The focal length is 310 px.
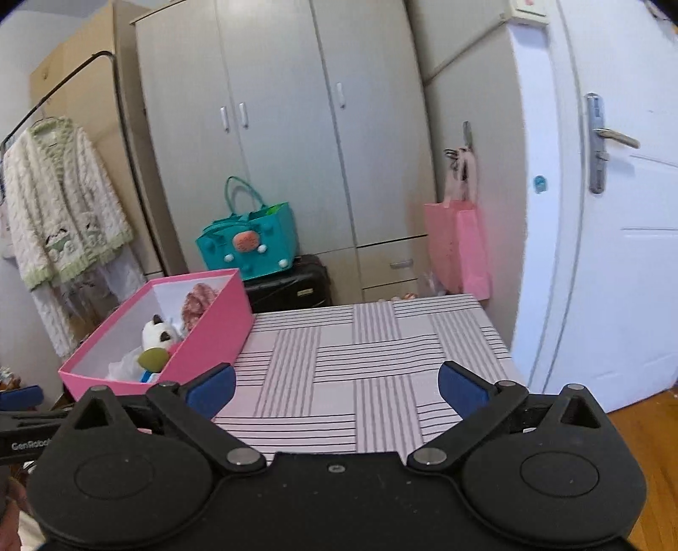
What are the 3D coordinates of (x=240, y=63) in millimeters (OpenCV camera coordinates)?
(-346, -848, 886)

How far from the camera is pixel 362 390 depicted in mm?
387

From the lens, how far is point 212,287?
537 millimetres

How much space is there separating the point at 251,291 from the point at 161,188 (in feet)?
2.41

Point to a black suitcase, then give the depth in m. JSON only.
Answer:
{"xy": [293, 284], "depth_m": 1.062}

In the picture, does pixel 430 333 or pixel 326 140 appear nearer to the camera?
pixel 430 333

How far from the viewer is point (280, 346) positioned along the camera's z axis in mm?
499

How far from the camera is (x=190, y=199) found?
1109mm

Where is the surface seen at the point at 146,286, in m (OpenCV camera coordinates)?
(-0.368, -0.018, 0.538)

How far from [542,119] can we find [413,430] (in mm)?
607

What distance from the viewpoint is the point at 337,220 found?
120.2 centimetres

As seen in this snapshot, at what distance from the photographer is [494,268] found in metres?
0.77

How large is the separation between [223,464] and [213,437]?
0.01 m

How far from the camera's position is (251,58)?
88.2cm

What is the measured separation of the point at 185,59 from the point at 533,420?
136.2 cm

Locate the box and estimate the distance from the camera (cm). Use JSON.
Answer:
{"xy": [212, 322], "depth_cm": 41.7}

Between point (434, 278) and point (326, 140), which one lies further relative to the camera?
point (434, 278)

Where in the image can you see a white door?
(615, 254)

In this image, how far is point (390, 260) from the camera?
1297mm

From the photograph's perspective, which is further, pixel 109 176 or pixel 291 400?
pixel 109 176
